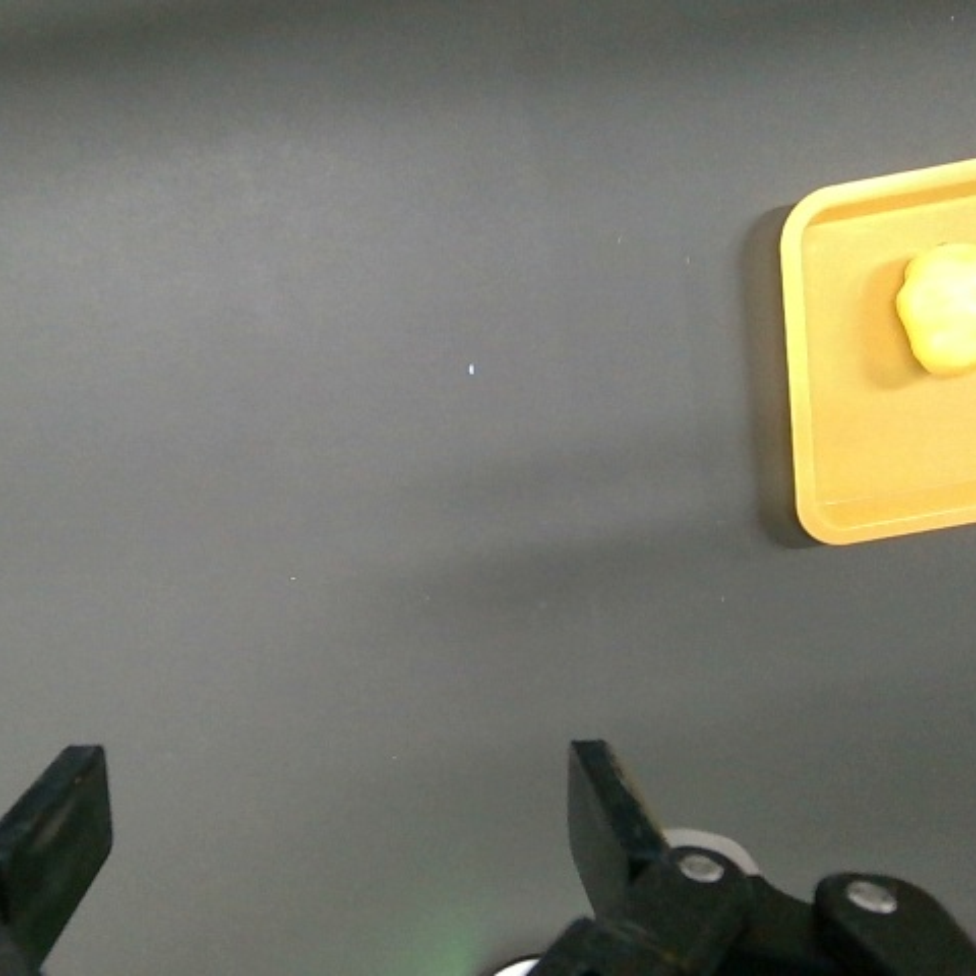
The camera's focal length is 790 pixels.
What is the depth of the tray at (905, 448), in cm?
58.5
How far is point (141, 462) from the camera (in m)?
0.619
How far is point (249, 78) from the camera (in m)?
0.555
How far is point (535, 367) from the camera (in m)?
0.600
